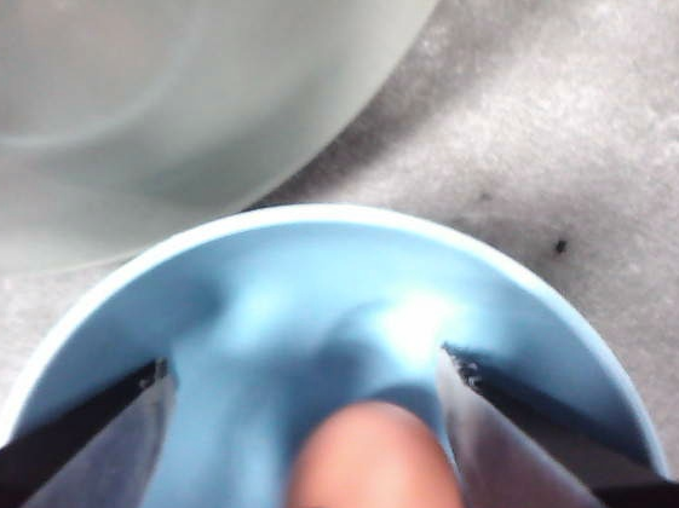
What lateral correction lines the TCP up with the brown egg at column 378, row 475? right 0.014m
